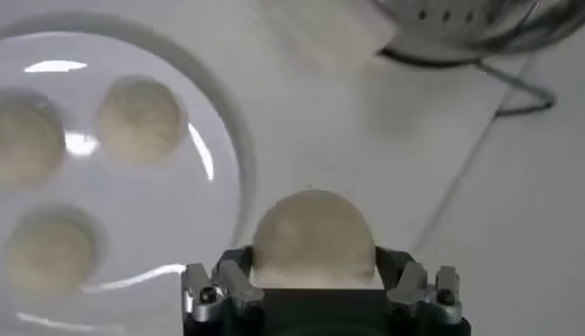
- point (129, 67) depth from viewpoint (millimeters): 387
- point (478, 38)-point (168, 203) closer to camera: point (478, 38)
- the plate at (218, 174) z distance from camera (millimeters): 453
- point (230, 104) vs point (507, 151) nearer camera: point (230, 104)
